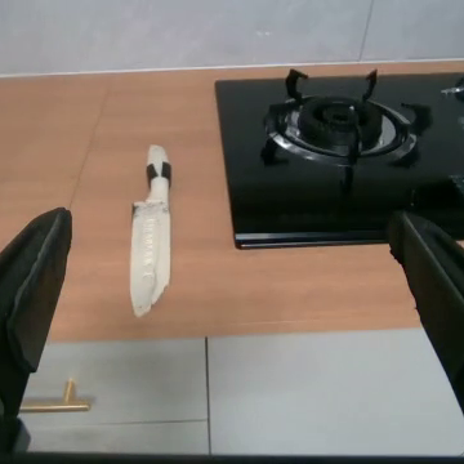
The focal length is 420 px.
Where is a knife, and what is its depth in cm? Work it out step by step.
Position in the image: (148, 236)
Opposite edges: (132, 231), (170, 231)
Size in the image = 170 - 132 = 38 px
Real size ≈ 3.7 cm
Distance from the camera = focal length * real size / size in the image = 420 * 3.7 / 38 = 40.9 cm
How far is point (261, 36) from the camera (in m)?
0.696
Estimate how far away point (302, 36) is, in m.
0.697
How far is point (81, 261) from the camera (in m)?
0.377
